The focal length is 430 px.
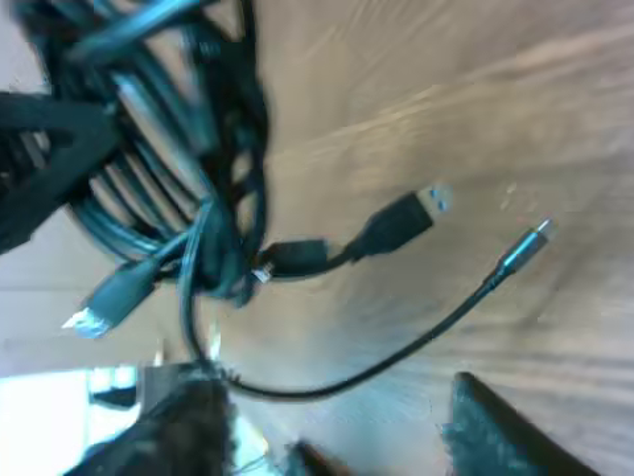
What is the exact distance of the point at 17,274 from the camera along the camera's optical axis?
745 millimetres

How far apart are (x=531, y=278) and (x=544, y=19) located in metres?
0.15

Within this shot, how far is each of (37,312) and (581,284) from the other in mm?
825

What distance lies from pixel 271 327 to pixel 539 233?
0.45m

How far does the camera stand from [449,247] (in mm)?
307

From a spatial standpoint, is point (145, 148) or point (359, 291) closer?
point (145, 148)

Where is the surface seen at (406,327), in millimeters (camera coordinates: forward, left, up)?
(350, -74, -74)

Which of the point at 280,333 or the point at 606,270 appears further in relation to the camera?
the point at 280,333

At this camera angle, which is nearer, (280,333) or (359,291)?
(359,291)

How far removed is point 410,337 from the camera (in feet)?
1.13

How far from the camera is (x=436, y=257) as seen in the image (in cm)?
31.9

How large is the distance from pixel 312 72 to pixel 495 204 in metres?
0.33

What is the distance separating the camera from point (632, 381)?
0.20m

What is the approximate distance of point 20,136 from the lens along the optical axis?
15.4cm

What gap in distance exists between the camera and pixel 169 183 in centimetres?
15.9

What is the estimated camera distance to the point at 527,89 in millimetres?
251

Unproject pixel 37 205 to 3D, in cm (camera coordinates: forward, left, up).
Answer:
(15.3, 9.6, 1.1)
